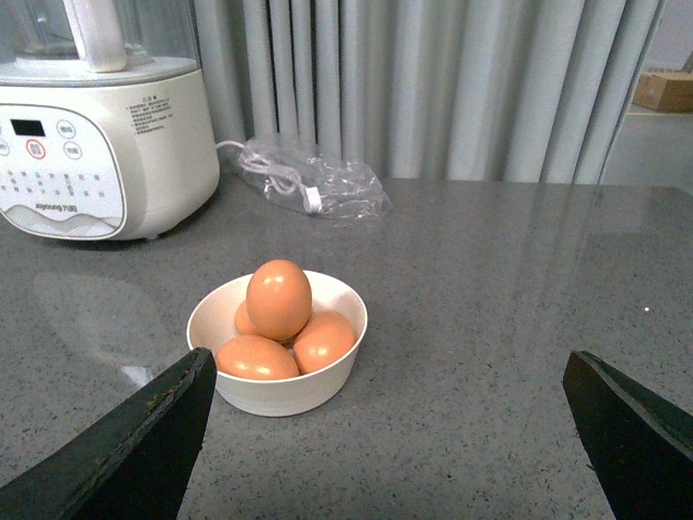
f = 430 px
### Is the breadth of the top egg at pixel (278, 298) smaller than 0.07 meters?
yep

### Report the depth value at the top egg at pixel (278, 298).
~26.9 centimeters

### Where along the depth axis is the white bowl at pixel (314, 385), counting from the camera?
~25.3 centimeters

